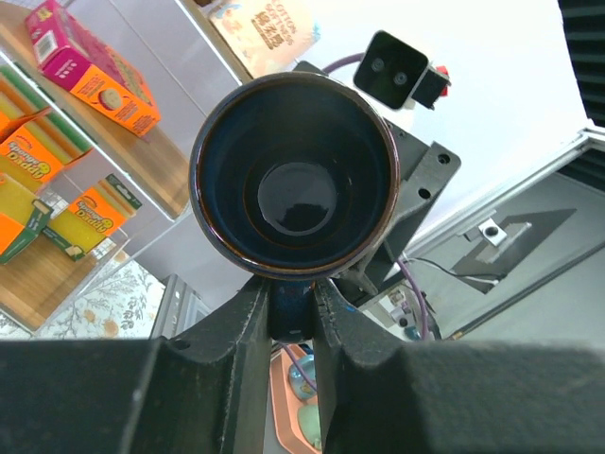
In this image, the depth of the point at (482, 83) is roughly 0.73 metres.
Between the point at (561, 131) and the point at (267, 119), the lens is nearest to the point at (267, 119).
From the lens, the point at (329, 234) is about 0.14 metres away.
In camera coordinates, the point at (502, 308) has a depth of 3.02 metres.
The image puts the point at (494, 219) at a depth of 0.89 metres.
The depth of the point at (153, 232) is 0.77 metres.
